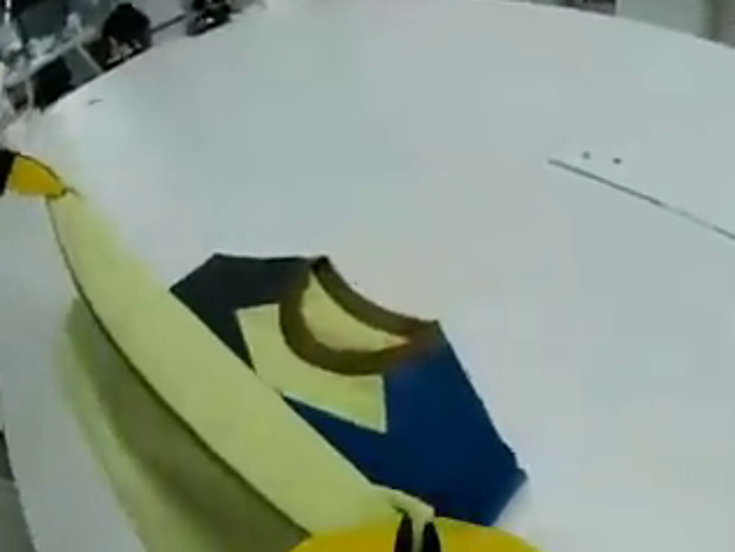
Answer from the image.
State how much farther from the camera the point at (462,214) is than the counter @ (729,374). In centimeters, please. Answer: 17.6 centimetres
Where along the depth axis is the point at (277,42), counting from the camera (centimeters)? Answer: 105.1 centimetres
Of the point at (216,316) and the garment @ (351,400), which one is farther from the camera? Answer: The point at (216,316)
What depth does the camera see the point at (318,38) at (centimeters)? Answer: 99.7 centimetres
the depth at the point at (235,80) (centimeters)? Answer: 89.5 centimetres
